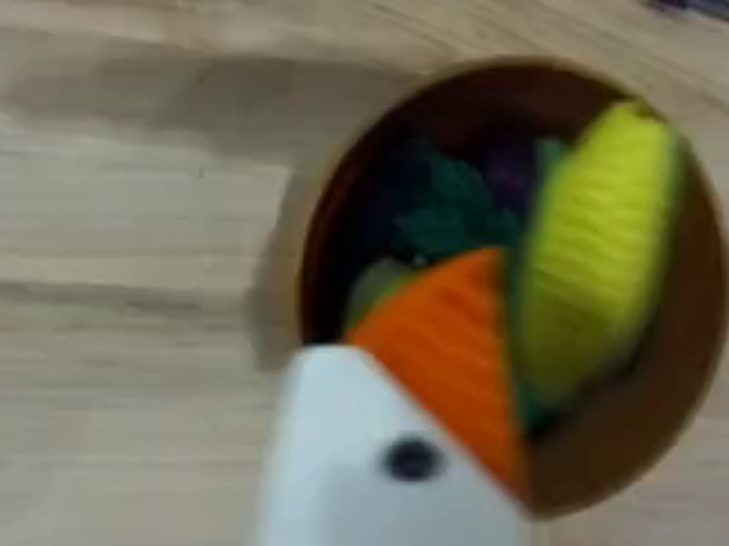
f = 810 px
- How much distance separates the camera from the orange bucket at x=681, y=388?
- ~26.5 centimeters
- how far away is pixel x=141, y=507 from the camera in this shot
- ~32.0 centimeters
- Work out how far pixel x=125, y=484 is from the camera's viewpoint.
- ~31.9 centimeters
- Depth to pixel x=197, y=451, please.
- ~32.4 centimeters
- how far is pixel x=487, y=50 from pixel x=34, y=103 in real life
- ~18.4 centimeters
